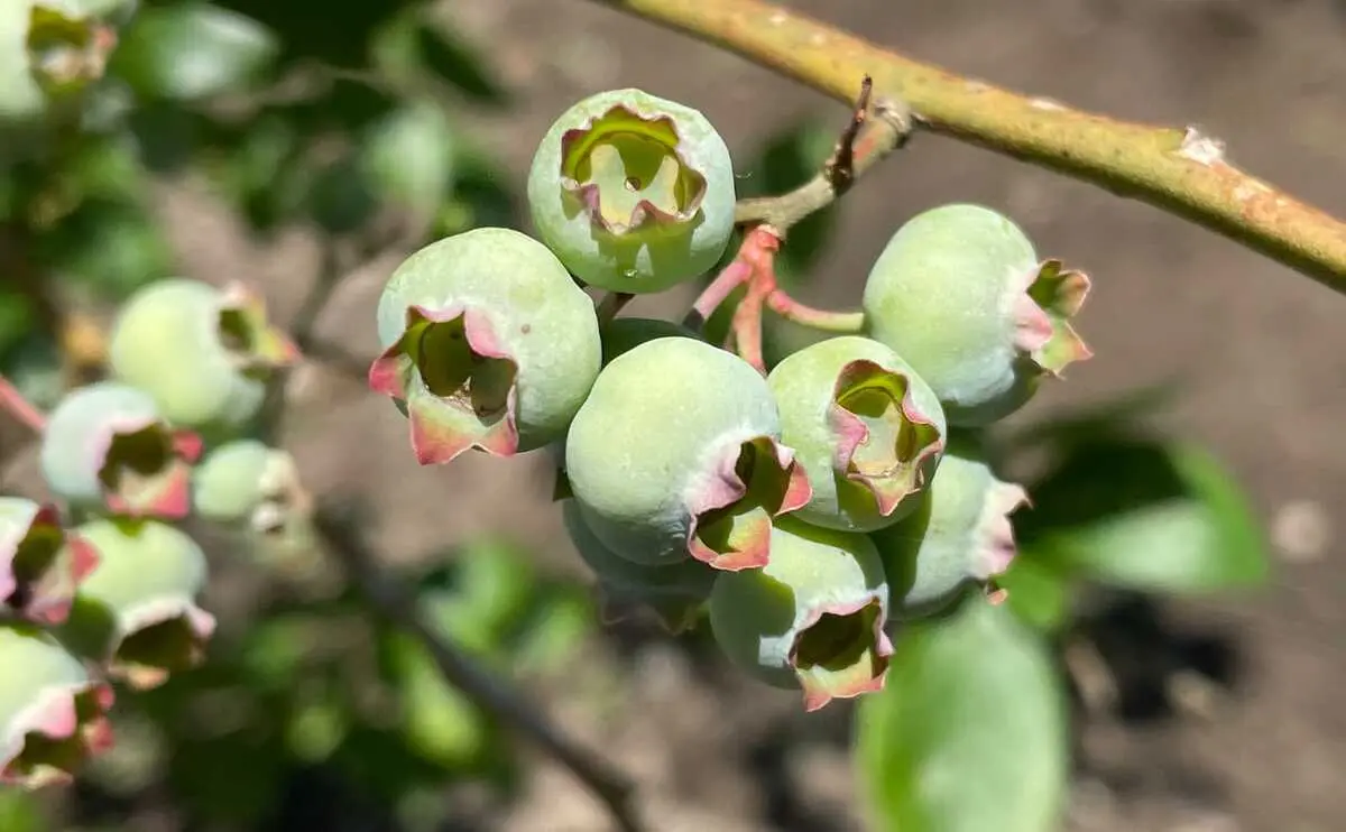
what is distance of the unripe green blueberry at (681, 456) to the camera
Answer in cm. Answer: Roughly 9.7 centimetres
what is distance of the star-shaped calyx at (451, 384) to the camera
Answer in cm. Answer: Roughly 9.9 centimetres
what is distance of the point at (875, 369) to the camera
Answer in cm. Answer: Roughly 10.2 centimetres
